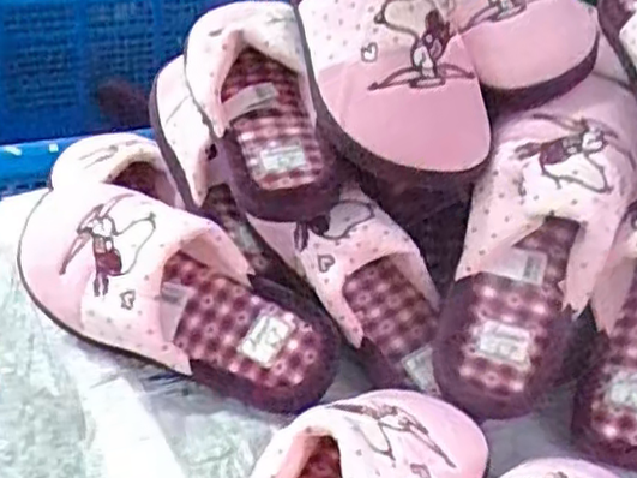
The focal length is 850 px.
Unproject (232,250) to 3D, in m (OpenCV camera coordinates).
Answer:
(-0.058, 0.008, 0.566)

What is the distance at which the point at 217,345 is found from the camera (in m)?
0.551

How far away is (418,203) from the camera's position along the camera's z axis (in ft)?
1.990

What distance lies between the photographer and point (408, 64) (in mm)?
543

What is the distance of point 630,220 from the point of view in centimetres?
55.9

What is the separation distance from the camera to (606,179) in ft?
1.748

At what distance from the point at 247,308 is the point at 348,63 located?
0.175 m

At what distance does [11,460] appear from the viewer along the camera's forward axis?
0.819m

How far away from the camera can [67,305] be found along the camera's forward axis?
56.1 cm

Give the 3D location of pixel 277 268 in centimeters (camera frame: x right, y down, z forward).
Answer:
(-3.0, 2.2, 62.8)

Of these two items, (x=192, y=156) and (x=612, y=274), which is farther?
(x=192, y=156)

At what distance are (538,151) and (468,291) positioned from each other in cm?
9.9

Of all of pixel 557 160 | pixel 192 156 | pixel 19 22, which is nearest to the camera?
pixel 557 160

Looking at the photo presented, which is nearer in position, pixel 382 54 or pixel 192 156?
pixel 382 54

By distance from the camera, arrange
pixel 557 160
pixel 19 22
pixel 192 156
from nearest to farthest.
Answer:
pixel 557 160, pixel 192 156, pixel 19 22

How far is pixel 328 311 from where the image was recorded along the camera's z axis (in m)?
0.555

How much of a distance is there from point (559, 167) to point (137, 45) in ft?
4.303

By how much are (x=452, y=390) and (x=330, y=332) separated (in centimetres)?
8.6

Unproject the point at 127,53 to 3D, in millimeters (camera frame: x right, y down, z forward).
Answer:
(-393, -382, 1732)

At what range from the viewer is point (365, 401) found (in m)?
0.482

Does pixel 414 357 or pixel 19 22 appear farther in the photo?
pixel 19 22

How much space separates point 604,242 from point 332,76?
0.199m

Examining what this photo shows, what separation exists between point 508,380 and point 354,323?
0.104 m
